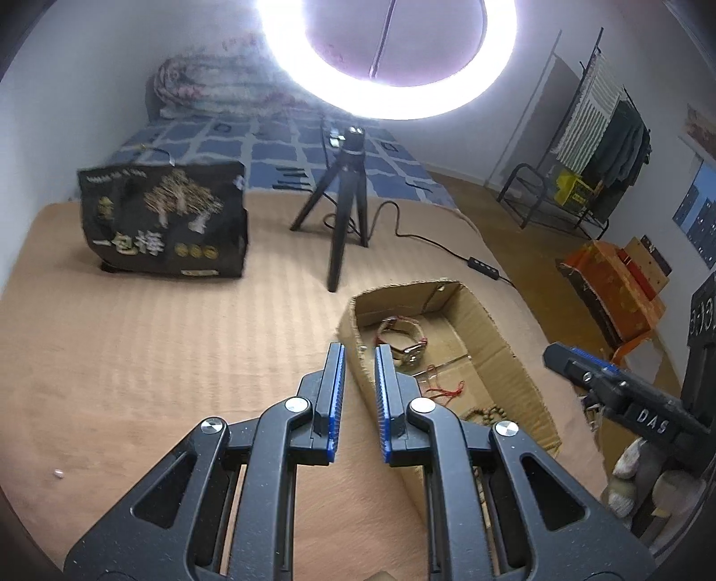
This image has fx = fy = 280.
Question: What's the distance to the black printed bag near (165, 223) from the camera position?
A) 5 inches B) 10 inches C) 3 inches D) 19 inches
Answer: B) 10 inches

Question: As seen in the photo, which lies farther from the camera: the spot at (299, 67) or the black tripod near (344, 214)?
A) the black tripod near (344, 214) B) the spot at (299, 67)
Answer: A) the black tripod near (344, 214)

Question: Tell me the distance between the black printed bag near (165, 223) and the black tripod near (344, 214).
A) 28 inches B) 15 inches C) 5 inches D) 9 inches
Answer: D) 9 inches

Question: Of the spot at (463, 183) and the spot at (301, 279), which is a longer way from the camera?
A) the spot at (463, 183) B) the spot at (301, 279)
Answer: A) the spot at (463, 183)

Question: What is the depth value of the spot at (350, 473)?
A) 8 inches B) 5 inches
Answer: A) 8 inches

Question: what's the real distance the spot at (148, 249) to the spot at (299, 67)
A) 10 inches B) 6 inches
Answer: A) 10 inches

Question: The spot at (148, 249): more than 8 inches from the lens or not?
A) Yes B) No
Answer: A) Yes

